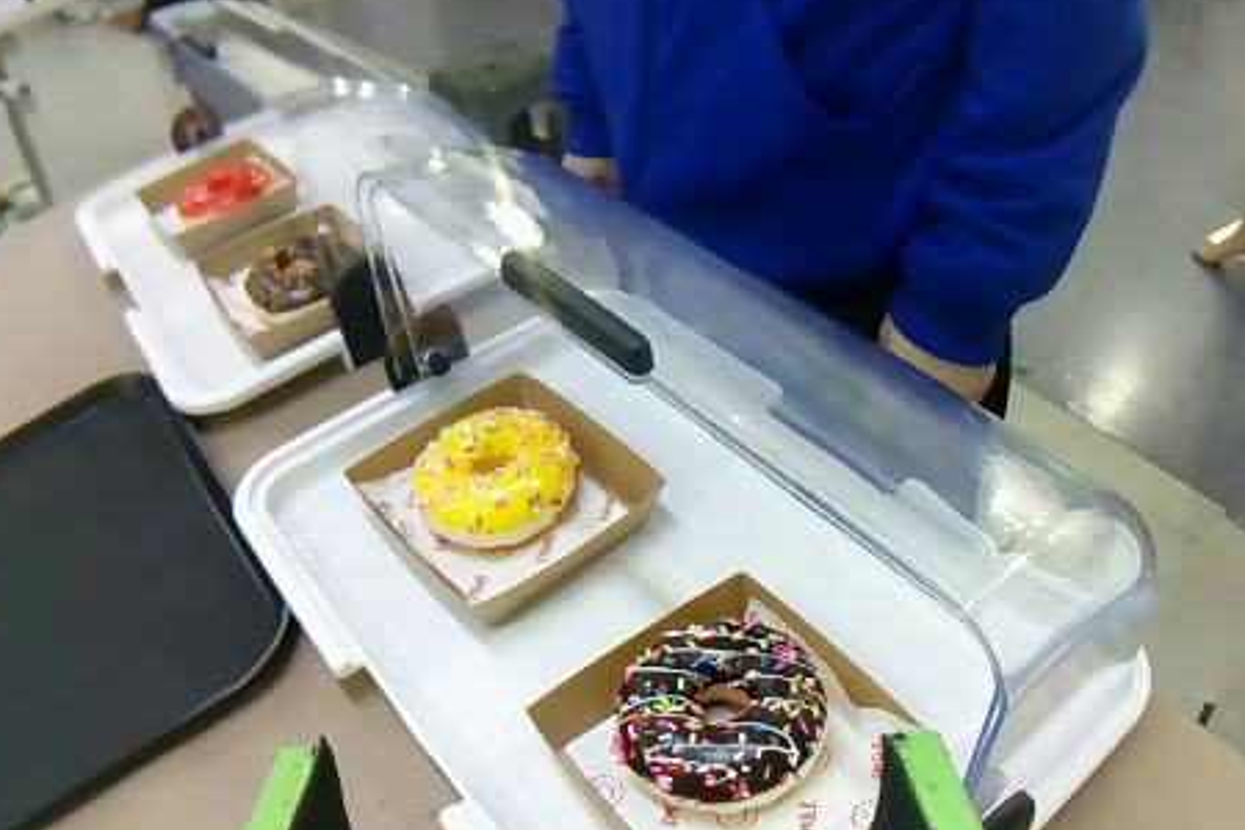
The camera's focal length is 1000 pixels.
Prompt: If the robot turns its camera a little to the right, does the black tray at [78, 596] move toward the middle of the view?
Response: no

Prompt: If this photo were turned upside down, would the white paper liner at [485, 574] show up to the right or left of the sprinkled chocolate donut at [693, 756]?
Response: right

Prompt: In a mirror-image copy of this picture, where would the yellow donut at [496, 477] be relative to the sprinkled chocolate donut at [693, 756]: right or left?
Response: right

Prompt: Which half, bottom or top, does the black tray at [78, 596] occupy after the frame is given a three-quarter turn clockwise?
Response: bottom

